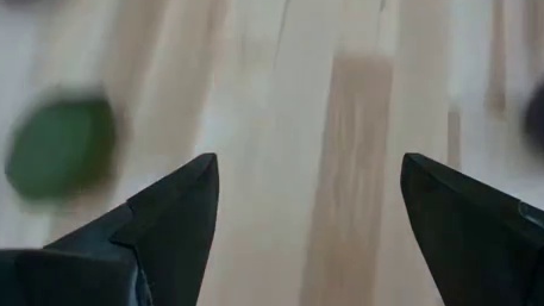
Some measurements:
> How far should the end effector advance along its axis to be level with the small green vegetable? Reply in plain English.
10.6 cm ahead.
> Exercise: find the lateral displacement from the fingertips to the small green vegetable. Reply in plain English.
13.4 cm to the left.
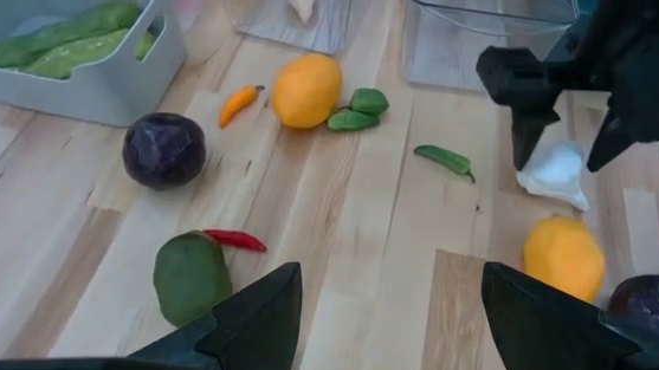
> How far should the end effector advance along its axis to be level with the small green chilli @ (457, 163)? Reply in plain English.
26.1 cm ahead.
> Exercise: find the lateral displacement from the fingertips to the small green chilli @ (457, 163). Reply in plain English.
8.3 cm to the right.
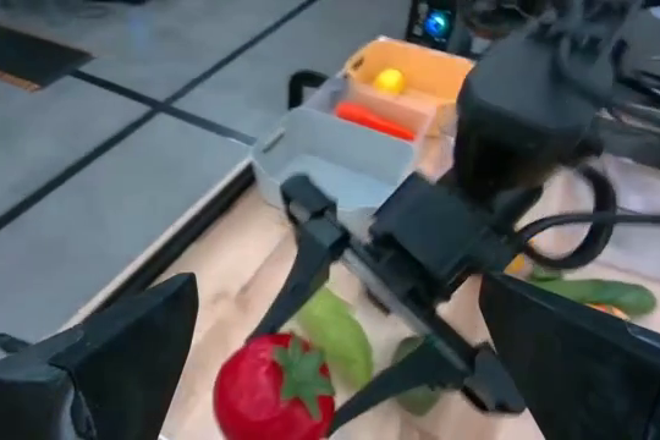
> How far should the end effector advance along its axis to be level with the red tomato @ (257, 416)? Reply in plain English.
5.3 cm ahead.
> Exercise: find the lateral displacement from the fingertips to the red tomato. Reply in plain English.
3.3 cm to the left.
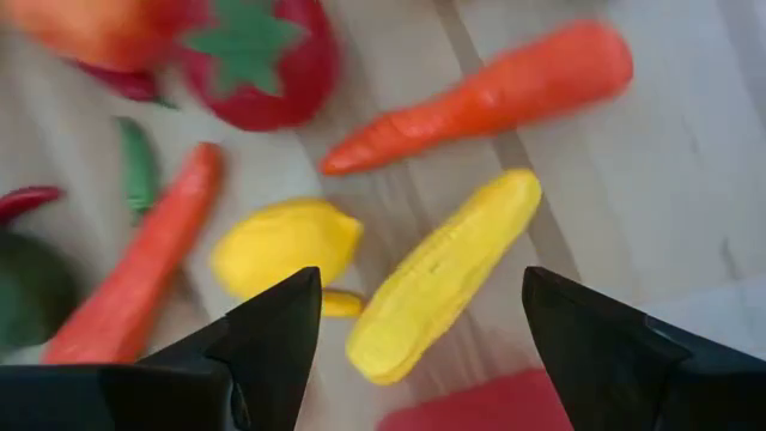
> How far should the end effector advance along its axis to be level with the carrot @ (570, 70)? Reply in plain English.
6.8 cm ahead.
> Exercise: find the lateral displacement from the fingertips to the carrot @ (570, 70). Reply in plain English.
6.3 cm to the right.
